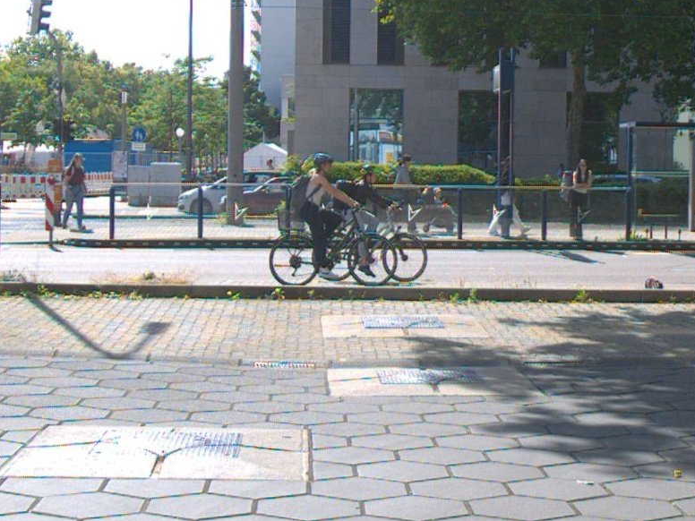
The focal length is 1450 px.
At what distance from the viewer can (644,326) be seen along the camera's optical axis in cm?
1423

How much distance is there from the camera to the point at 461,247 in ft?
96.8

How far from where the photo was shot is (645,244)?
1179 inches

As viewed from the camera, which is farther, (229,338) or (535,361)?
(229,338)

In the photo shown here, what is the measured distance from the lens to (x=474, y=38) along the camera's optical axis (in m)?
56.5

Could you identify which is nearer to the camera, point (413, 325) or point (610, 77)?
point (413, 325)

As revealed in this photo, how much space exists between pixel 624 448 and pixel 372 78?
58585 millimetres

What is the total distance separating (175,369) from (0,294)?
5.04 meters

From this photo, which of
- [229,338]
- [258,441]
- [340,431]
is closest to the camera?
[258,441]

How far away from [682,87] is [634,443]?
49528 millimetres

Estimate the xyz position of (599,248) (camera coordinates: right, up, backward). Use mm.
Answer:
(5191, 226, -29616)

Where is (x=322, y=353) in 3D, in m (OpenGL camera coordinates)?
(-0.21, -0.76, -12.60)

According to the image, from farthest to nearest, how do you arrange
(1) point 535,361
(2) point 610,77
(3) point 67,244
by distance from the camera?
(2) point 610,77
(3) point 67,244
(1) point 535,361

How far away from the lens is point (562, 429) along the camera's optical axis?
29.2 feet

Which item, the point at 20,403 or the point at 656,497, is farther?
the point at 20,403

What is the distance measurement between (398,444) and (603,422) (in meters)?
1.60

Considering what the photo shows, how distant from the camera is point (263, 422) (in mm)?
9216

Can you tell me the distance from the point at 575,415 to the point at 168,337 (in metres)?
4.70

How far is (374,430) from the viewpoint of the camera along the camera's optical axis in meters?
8.85

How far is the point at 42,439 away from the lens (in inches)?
330

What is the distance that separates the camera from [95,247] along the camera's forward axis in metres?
29.2

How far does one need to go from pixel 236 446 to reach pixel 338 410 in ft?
5.80

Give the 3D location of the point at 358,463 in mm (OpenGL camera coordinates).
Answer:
(63, -1038, -7885)
